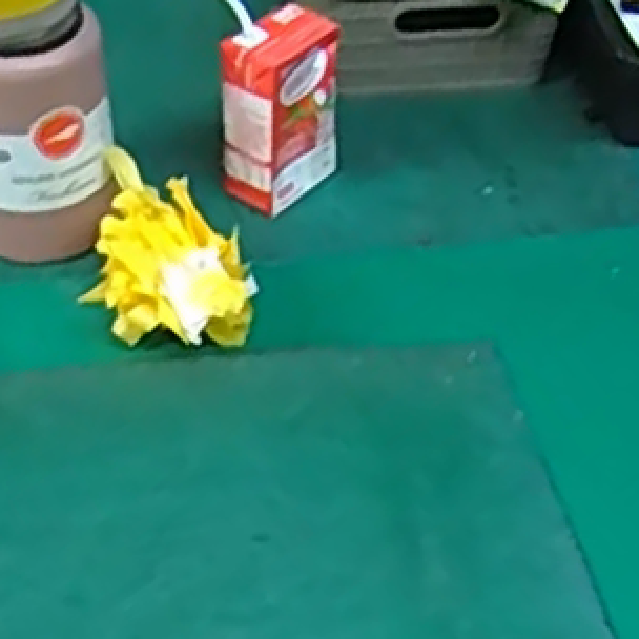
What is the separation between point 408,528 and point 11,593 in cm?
18.7

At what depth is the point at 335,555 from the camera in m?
0.59

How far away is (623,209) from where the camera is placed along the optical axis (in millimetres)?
783

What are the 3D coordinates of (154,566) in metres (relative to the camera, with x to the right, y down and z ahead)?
(-0.077, 0.115, 0.583)

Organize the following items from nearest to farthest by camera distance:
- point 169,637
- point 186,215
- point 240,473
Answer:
point 169,637, point 240,473, point 186,215

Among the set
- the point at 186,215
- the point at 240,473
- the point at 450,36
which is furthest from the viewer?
the point at 450,36

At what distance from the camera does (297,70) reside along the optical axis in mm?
734

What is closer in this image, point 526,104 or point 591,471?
point 591,471

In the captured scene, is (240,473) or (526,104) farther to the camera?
(526,104)

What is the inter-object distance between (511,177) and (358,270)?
0.444ft

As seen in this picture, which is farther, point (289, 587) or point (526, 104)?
point (526, 104)

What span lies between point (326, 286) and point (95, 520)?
0.655 ft

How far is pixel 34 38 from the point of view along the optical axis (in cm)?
64.6

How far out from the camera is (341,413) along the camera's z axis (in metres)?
0.65

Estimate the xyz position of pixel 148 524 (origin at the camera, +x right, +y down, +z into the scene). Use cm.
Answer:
(-8.2, 9.9, 60.2)

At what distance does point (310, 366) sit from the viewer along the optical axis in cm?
67.2

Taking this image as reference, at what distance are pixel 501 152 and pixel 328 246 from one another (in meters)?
0.15

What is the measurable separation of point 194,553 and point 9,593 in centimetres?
8.6

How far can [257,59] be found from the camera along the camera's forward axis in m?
0.71

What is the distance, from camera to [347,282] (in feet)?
2.38

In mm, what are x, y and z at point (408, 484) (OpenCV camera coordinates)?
(44, 82, 618)

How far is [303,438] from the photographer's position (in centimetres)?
63.9

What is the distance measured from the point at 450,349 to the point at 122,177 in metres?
0.21
